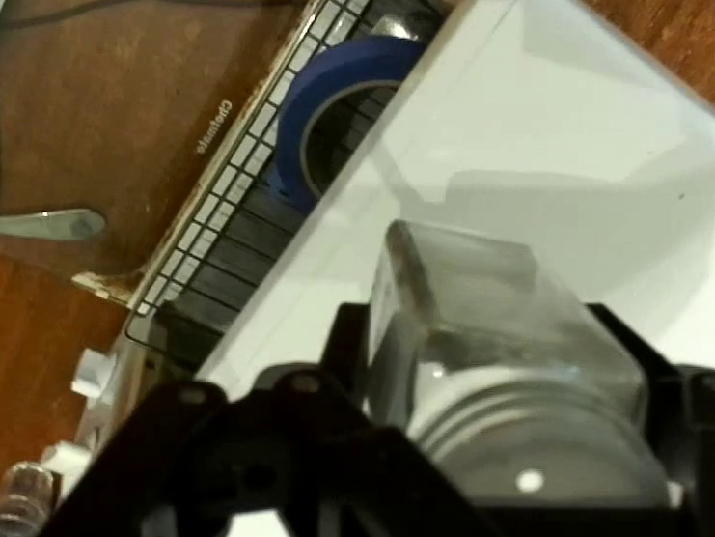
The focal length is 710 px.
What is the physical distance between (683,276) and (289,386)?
0.806 feet

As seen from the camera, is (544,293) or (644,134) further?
(644,134)

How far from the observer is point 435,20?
1.189ft

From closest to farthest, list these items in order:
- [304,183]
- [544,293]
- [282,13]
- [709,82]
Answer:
[544,293] < [304,183] < [282,13] < [709,82]

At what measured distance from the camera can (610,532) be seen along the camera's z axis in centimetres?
9.2

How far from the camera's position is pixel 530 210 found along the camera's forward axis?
0.932 feet

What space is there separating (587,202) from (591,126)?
32 millimetres

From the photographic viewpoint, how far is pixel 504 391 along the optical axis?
0.406ft

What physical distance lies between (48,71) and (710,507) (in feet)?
1.399

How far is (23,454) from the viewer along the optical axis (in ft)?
1.823

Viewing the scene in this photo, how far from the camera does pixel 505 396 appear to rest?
0.404ft

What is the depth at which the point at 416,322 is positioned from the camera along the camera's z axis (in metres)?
0.139

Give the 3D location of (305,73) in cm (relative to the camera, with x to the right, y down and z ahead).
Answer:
(-2.6, -9.8, 35.6)

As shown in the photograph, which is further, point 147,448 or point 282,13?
point 282,13

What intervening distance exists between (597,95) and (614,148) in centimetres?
2.4

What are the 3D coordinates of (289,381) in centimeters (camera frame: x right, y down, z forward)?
(-1.2, 2.0, 12.4)

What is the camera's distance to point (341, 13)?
1.261ft

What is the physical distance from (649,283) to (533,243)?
0.061 m

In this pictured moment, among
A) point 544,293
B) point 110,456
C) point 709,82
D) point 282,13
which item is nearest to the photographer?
point 110,456

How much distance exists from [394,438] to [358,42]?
0.955 feet

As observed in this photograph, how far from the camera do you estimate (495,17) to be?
0.798ft

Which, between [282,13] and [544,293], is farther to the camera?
[282,13]

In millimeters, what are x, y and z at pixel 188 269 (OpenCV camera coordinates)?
(-105, 1, 436)
